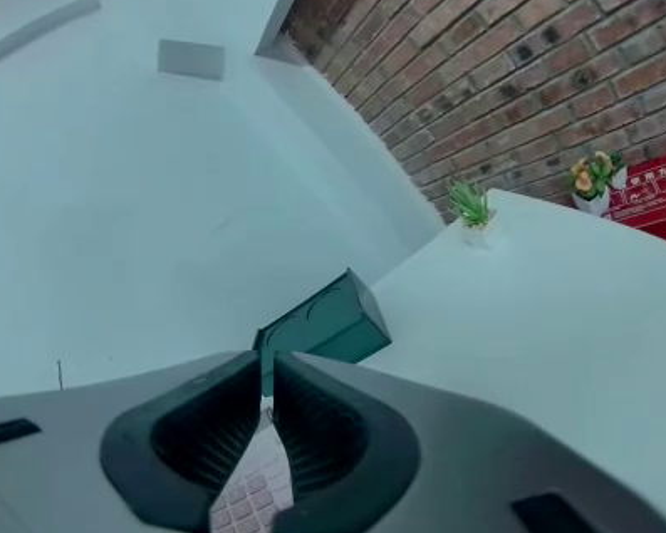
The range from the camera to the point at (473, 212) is 38.6 cm.
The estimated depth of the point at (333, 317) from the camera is 42.9 cm.
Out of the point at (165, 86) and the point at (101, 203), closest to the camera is the point at (101, 203).
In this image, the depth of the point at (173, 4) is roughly 48.1 cm.
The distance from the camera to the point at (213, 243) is 69.6 cm.
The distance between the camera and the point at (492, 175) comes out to 75.3 cm.
